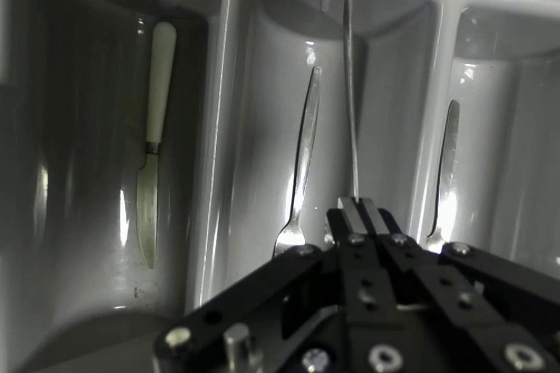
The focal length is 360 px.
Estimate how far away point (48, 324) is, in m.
0.257
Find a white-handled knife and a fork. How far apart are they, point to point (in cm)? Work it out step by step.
White-handled knife: at (164, 41), depth: about 28.5 cm
Fork: at (290, 232), depth: about 30.8 cm
Gap across the image: about 18.4 cm
Depth gap = 30.8 - 28.5 = 2.3 cm
Straight-line distance = sqrt(gap across the image^2 + depth gap^2) = sqrt(18.4^2 + 2.3^2) = 18.5 cm
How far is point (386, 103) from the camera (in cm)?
26.7
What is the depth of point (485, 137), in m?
0.315
